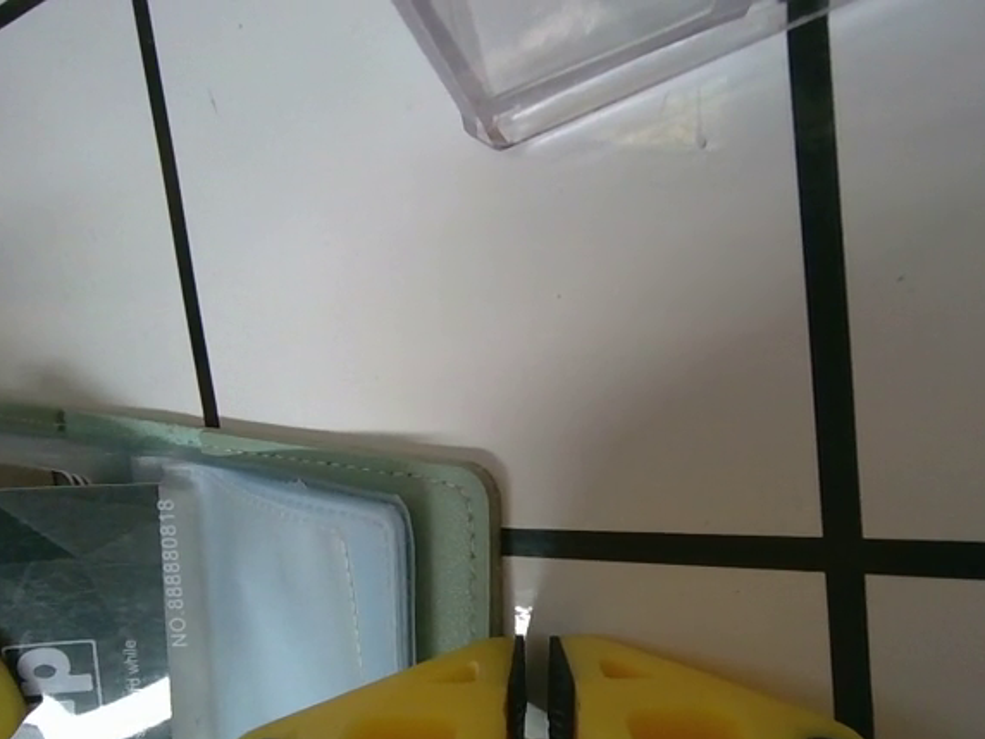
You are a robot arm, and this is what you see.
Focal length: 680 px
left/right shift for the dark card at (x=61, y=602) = Left 3 inches.
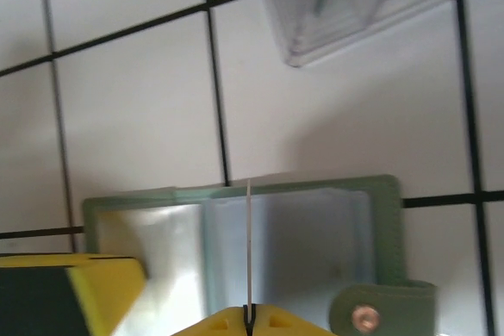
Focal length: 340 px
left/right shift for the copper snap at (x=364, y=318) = Right 2 inches.
